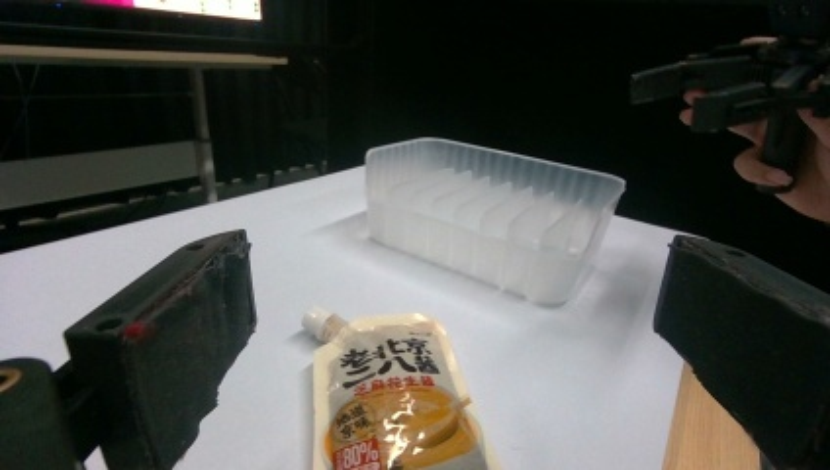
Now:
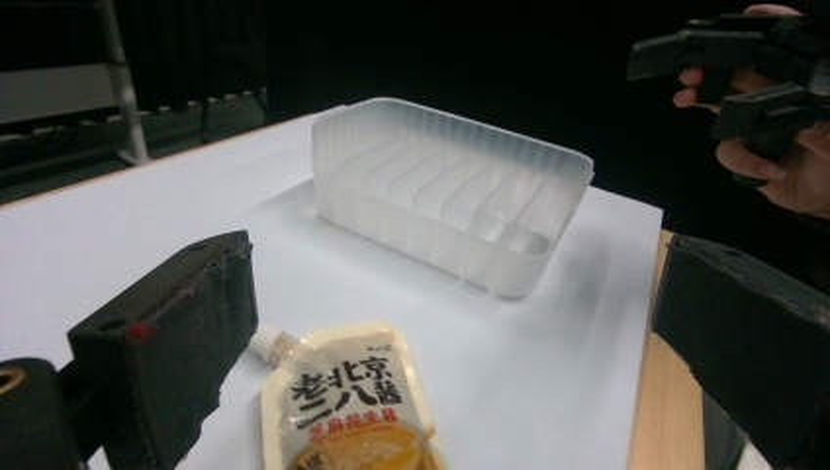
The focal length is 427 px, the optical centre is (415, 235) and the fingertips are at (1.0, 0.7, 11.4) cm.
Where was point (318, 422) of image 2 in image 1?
[362, 382]
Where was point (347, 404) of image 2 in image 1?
[389, 370]
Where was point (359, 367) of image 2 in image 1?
[401, 344]
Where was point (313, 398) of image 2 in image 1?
[359, 366]
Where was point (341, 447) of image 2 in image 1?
[382, 401]
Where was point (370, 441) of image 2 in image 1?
[409, 398]
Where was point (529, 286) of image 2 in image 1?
[566, 295]
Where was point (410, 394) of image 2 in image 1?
[447, 369]
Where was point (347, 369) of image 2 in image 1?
[390, 345]
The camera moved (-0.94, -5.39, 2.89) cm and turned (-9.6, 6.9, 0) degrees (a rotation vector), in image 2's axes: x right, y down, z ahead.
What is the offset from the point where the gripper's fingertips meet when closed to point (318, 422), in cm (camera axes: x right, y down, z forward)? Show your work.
Same point in image 1: (362, 382)
Lens distortion: small
Without the rotation = (362, 382) rotated by (9.6, -6.9, 0) degrees = (312, 308)
Disparity in y = 308 - 422 = -114 px
Pixels from centre = 308 - 235 = 73 px
Depth = (focal length * move down - pixels from centre * move ahead) / disparity = (427 * (-5.39) - 73 * 2.89) / (-114) = (-2301.53 - 210.97) / (-114) = -2512.5 / (-114) = 22.0 cm
Right of the camera = (x - centre x) * depth / focal length = (318 - 415) * 22.0 / 427 = -5.0 cm
Down from the camera = (y - centre y) * depth / focal length = (422 - 235) * 22.0 / 427 = 9.6 cm
Offset = (right, down, depth) - fingertips = (-5.0, 9.6, 22.0) - (1.0, 0.7, 11.4) = (-6.0, 8.9, 10.6) cm
Between the fingers? no
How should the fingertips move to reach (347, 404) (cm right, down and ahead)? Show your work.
Same point in image 1: (389, 370)
Lens distortion: small
Without the rotation = (389, 370) rotated by (9.6, -6.9, 0) degrees = (339, 296)
Disparity in y = 296 - 404 = -108 px
Pixels from centre = 296 - 235 = 61 px
Depth = (focal length * move down - pixels from centre * move ahead) / disparity = (427 * (-5.39) - 61 * 2.89) / (-108) = (-2301.53 - 176.29) / (-108) = -2477.82 / (-108) = 22.9 cm
Right of the camera = (x - centre x) * depth / focal length = (347 - 415) * 22.9 / 427 = -3.6 cm
Down from the camera = (y - centre y) * depth / focal length = (404 - 235) * 22.9 / 427 = 9.1 cm
Offset = (right, down, depth) - fingertips = (-3.6, 9.1, 22.9) - (1.0, 0.7, 11.4) = (-4.6, 8.4, 11.5) cm
Between the fingers? no
